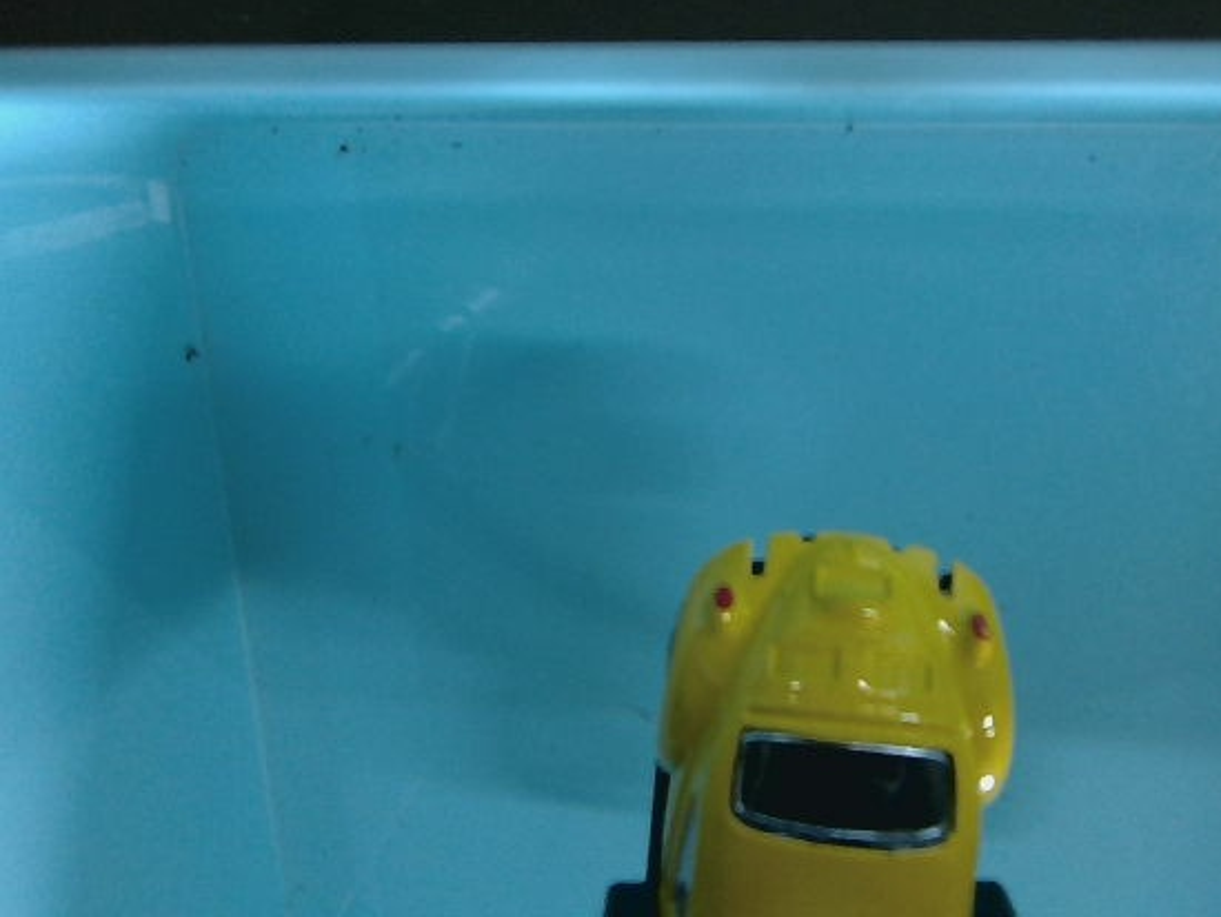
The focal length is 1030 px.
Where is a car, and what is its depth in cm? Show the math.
Pixel: (840, 711)
Endpoints: (662, 724), (1013, 724)
Size in pixels = 1013 - 662 = 351 px
Real size ≈ 4.5 cm
Distance from the camera = focal length * real size / size in pixels = 1030 * 4.5 / 351 = 13.2 cm
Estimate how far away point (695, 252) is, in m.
0.199
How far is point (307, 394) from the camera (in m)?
0.216
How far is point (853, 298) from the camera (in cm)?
19.8
